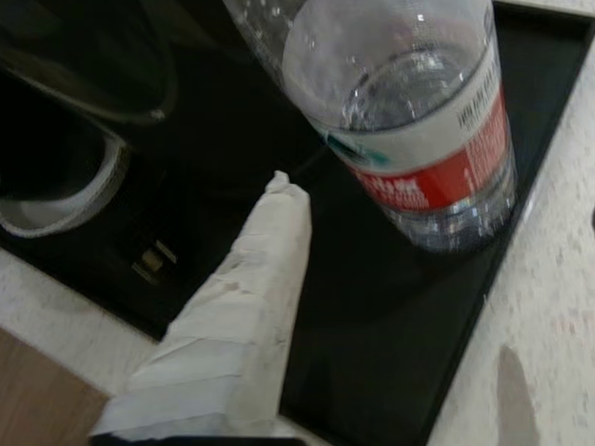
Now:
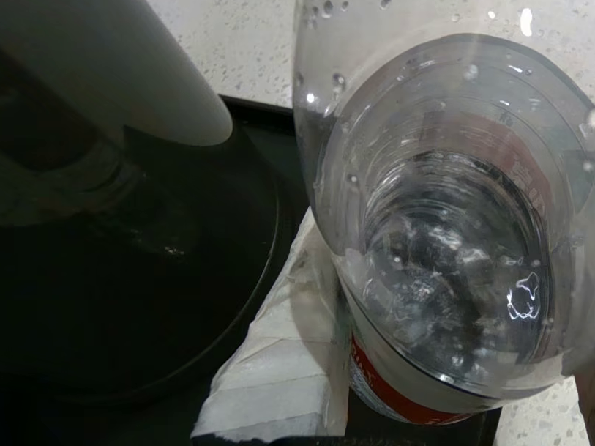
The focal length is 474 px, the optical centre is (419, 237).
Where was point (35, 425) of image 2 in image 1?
[198, 225]
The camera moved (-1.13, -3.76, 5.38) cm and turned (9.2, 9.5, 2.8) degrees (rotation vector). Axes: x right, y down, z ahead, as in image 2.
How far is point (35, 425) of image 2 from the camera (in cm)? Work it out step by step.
Match in image 1: (198, 225)
Lens distortion: too large to triangulate
Depth ≈ 20.2 cm
